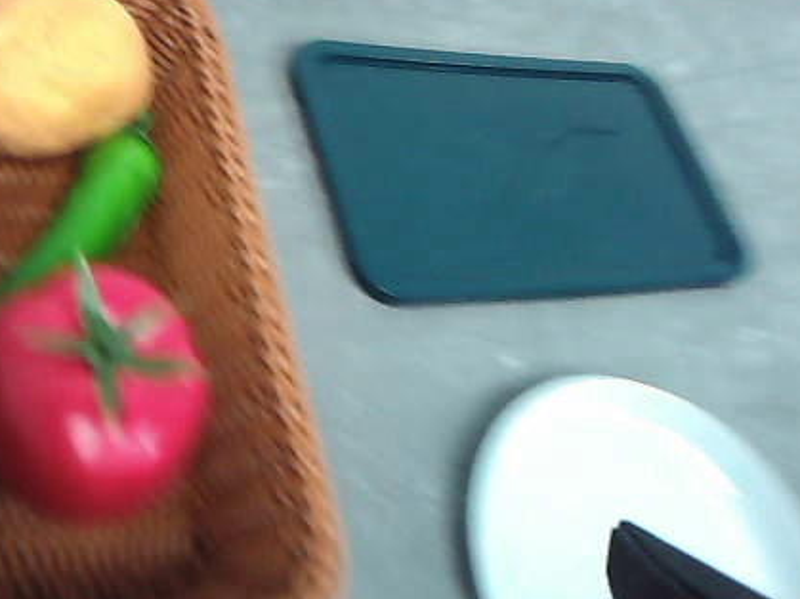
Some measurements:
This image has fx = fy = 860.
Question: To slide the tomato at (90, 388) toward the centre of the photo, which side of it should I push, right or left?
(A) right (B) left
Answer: B

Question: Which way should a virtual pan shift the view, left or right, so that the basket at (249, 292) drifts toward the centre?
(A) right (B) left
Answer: B

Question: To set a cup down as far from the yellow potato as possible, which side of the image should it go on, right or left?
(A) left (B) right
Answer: B

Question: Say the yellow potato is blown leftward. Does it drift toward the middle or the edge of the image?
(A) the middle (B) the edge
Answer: B

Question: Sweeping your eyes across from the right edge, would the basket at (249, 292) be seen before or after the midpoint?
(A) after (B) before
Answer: A

